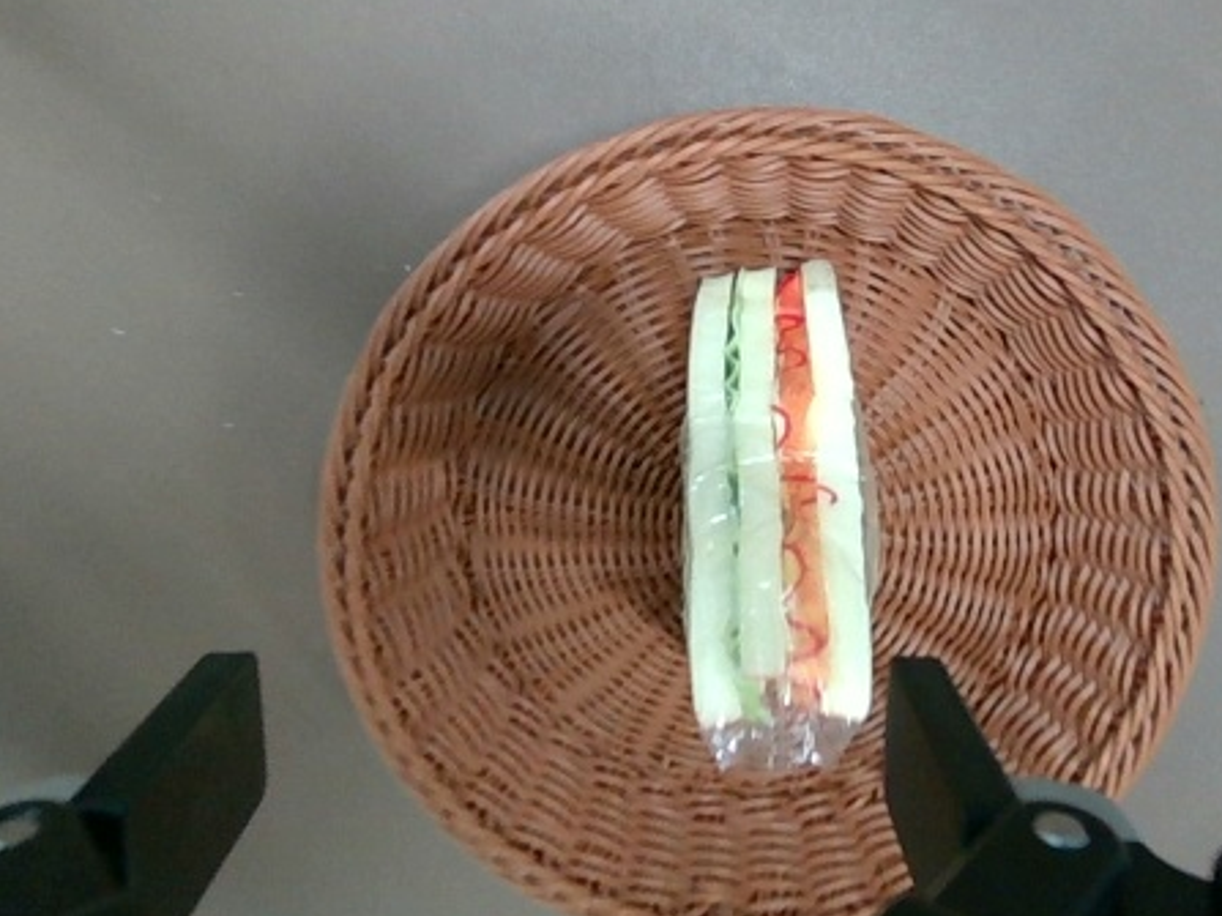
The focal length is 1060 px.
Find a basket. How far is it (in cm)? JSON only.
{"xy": [504, 488], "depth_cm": 38.7}
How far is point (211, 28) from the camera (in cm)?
37.6
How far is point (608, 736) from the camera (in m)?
0.402
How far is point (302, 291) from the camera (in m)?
0.391
